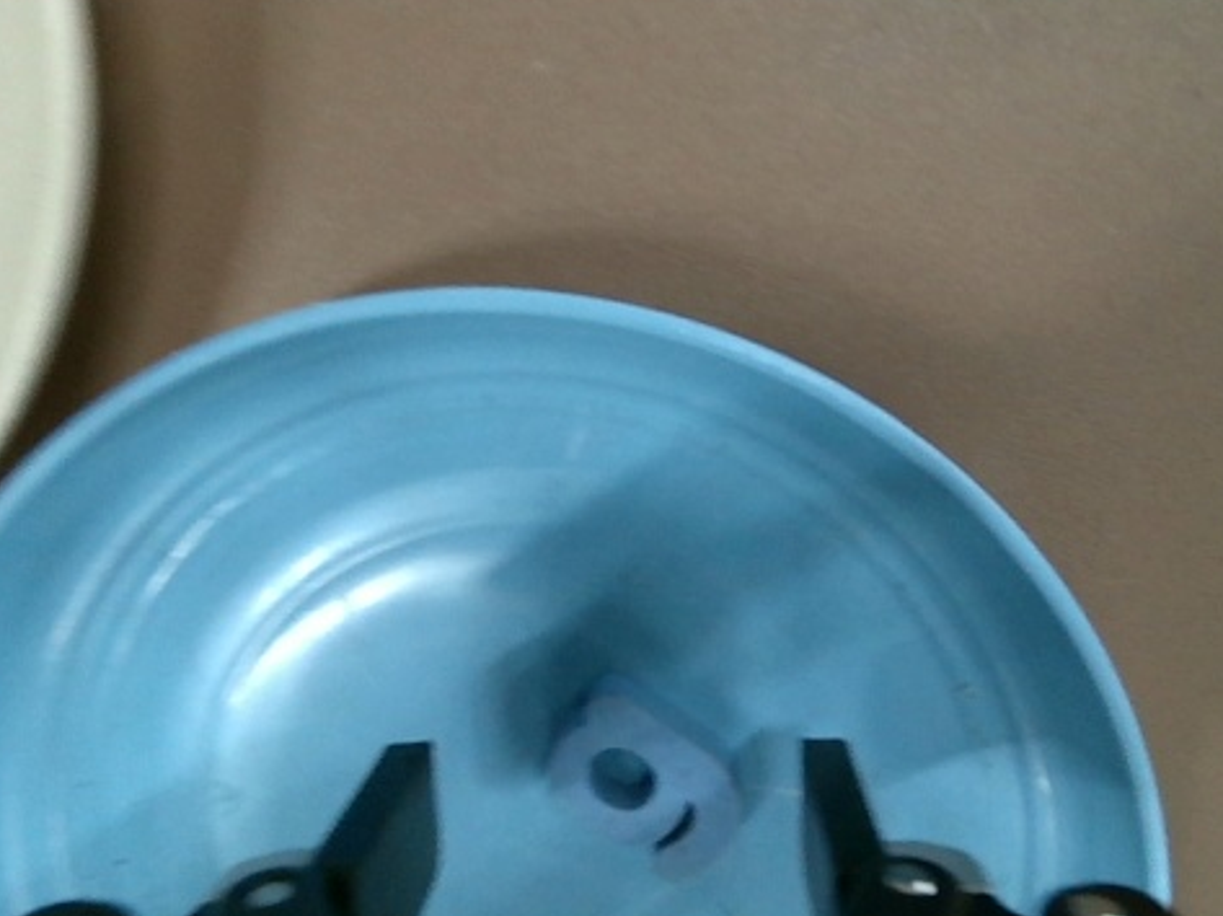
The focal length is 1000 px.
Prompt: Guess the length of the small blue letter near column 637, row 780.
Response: Approx. 3.3 cm.

